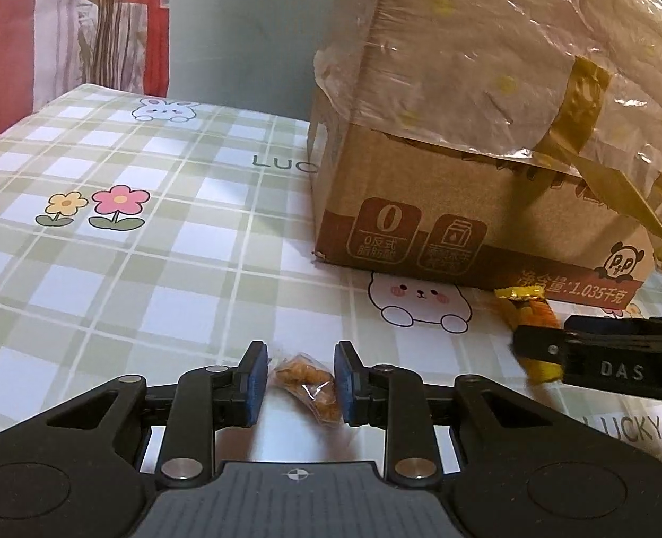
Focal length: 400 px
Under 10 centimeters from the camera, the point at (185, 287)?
nope
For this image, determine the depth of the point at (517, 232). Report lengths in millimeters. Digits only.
226
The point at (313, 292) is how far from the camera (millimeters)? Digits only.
221
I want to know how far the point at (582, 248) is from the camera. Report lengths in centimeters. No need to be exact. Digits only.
24
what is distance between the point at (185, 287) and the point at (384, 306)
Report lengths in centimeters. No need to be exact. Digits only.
11
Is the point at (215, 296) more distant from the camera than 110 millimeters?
yep
